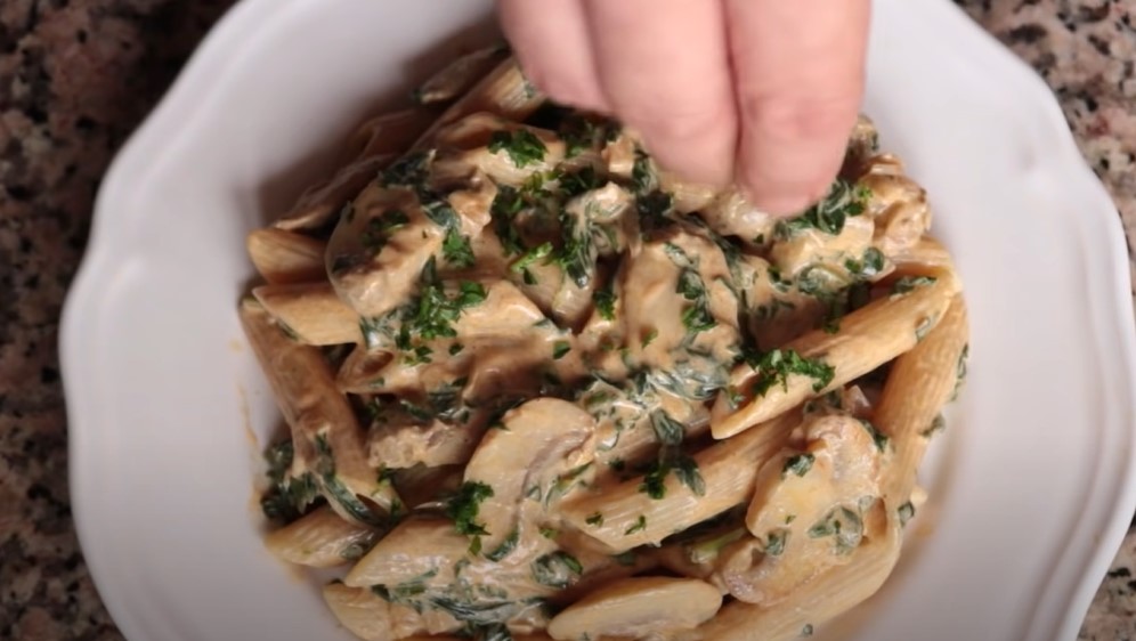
width (the penne pasta tube at (836, 355)):
1.1 cm.
true length of the penne pasta tube at (836, 355):
5.2 cm.
real length of the mushroom slice at (806, 511):
3.9 cm.
the penne pasta tube at (836, 355) depth:
32.9 cm.
distance the mushroom slice at (806, 511) to the penne pasta tube at (836, 355):
2.9 cm.
